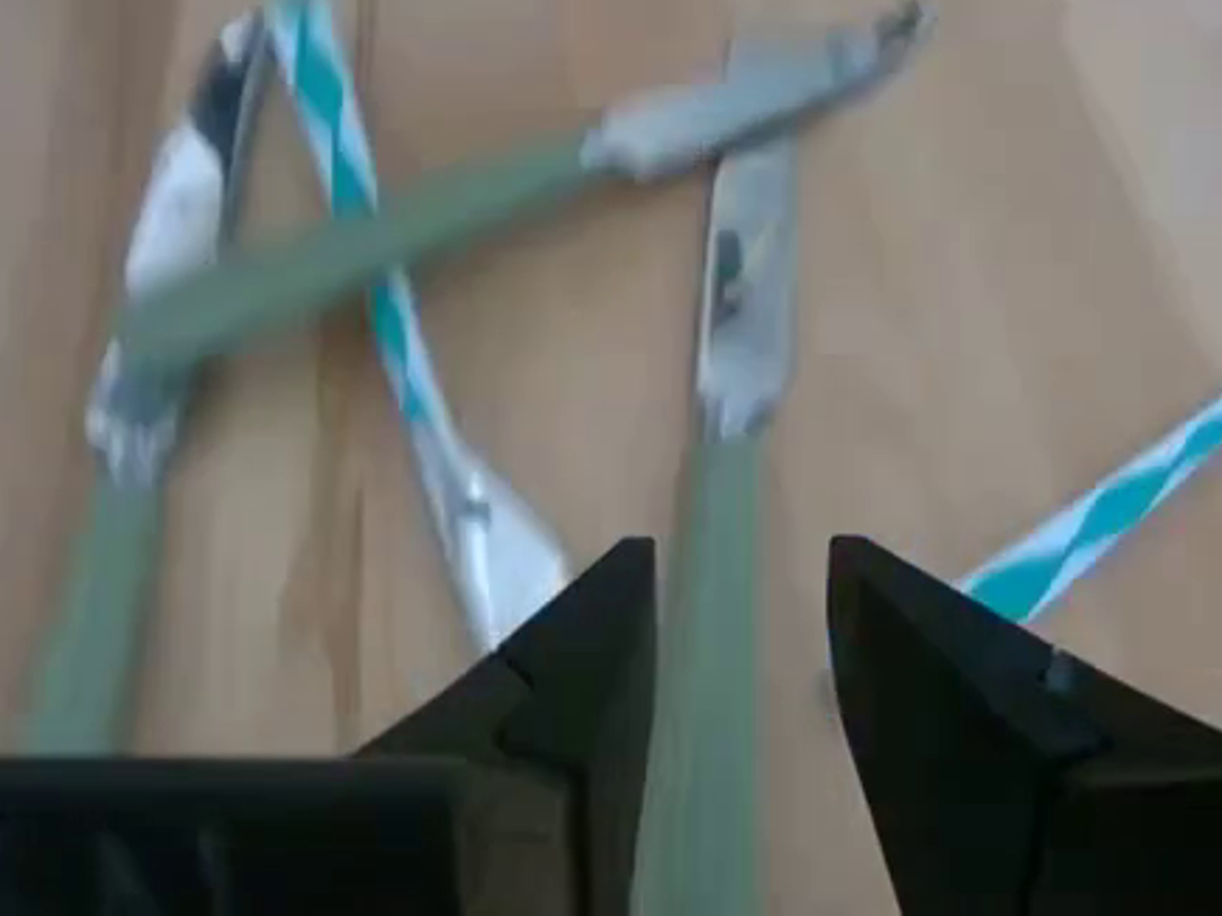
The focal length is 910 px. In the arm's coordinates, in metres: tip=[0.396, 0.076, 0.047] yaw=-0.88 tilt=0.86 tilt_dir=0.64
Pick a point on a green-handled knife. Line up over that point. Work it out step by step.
Green-handled knife: at (714, 619)
Where the gripper would land: (689, 670)
Error right in the image ≈ 0.005 m
Error up in the image ≈ 0.009 m
Image right, in the arm's axes = (cos(yaw), sin(yaw)) = (cos(-0.88), sin(-0.88)) = (0.637, -0.771)
Image up, in the arm's axes = (-sin(yaw), cos(yaw)) = (0.771, 0.637)
Move = error right × image right + error up × image up = 0.005 × (0.637, -0.771) + 0.009 × (0.771, 0.637) = (0.010, 0.002) m
Goal = tip + move = (0.396, 0.076) + (0.010, 0.002) = (0.406, 0.078) m
Length of the move = √(0.010² + 0.002²) = 0.010 m
Lined up already (within 0.02 m)? 0.010 < 0.02, so yes
